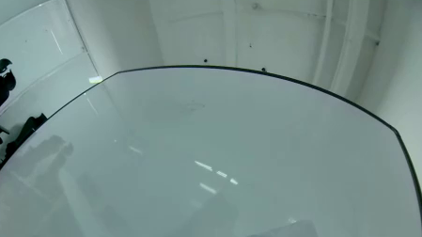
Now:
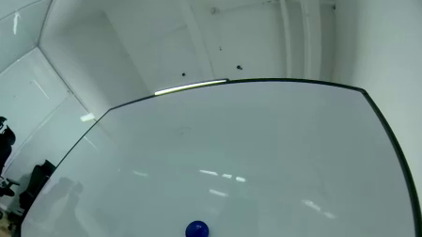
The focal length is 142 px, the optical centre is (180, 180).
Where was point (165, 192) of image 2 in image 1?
[149, 178]
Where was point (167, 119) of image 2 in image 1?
[177, 92]
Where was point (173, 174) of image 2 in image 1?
[165, 157]
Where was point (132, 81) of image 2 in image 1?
[151, 54]
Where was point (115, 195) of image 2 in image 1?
[87, 166]
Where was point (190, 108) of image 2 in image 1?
[207, 86]
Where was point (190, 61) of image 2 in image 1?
[216, 49]
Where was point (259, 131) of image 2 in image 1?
[289, 133]
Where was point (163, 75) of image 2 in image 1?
[184, 56]
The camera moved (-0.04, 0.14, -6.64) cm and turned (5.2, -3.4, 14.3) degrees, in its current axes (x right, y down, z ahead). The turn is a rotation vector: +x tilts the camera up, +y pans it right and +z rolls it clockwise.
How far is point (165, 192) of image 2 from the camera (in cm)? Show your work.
Match in image 1: (149, 178)
Lens distortion: small
Corrected for the turn = (149, 178) rotated by (-5.2, 3.4, -14.3) degrees = (160, 197)
Parallax in x = 160 − 165 = -5 px, too small to triangulate
Estimated depth ≈ 23.4 cm
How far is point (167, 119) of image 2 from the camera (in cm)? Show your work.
Match in image 1: (177, 92)
Lens distortion: too large to triangulate
Estimated depth ≈ 38.9 cm
